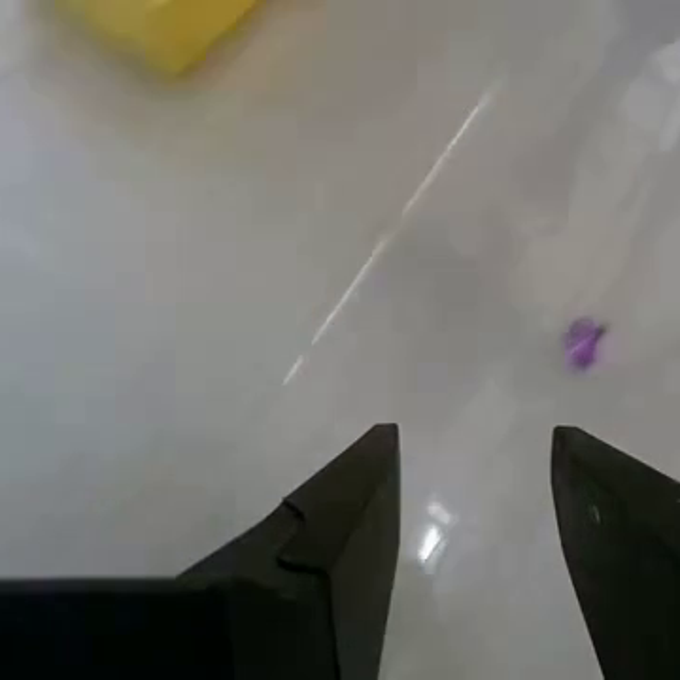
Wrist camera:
To place the small purple trinket at (x=588, y=331) at the yellow basket at (x=163, y=29), the robot would have to move it horizontally to the left in the image.
best vertical move in the frame to get away from the yellow basket at (x=163, y=29): down
